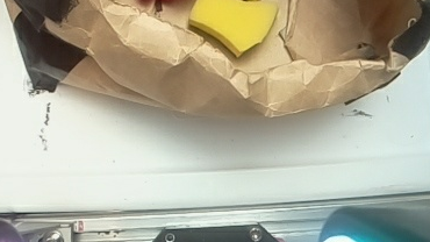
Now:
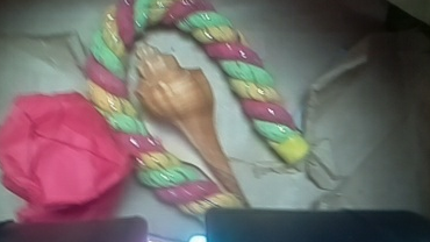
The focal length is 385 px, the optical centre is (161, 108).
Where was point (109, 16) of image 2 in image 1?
out of view
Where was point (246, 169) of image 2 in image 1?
out of view
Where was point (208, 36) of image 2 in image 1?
out of view
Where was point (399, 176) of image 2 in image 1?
out of view
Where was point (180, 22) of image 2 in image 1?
out of view
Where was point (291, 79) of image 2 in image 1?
out of view
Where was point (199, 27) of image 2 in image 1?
out of view
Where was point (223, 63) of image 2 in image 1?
out of view
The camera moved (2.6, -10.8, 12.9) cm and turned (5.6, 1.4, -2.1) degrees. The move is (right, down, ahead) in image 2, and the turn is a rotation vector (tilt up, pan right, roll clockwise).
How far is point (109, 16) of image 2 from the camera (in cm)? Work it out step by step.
Match in image 1: out of view, so can't triangulate
Depth by eye ≈ 17.1 cm
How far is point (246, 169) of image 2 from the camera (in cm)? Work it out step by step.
Match in image 1: out of view, so can't triangulate
Depth by eye ≈ 17.8 cm
